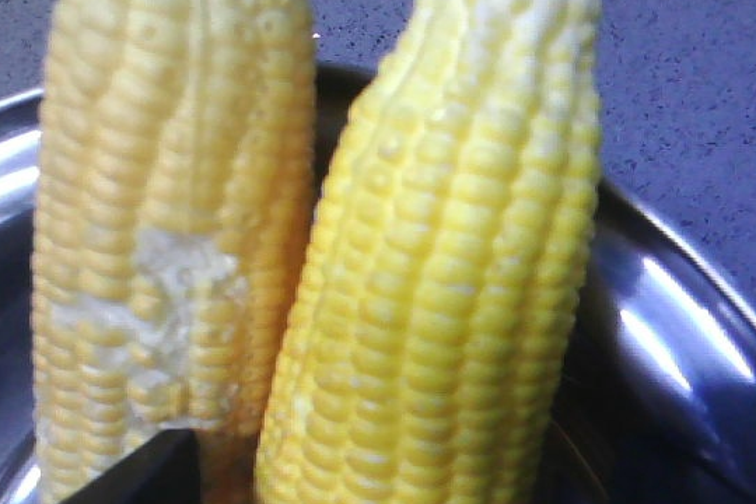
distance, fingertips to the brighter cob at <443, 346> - 4 cm
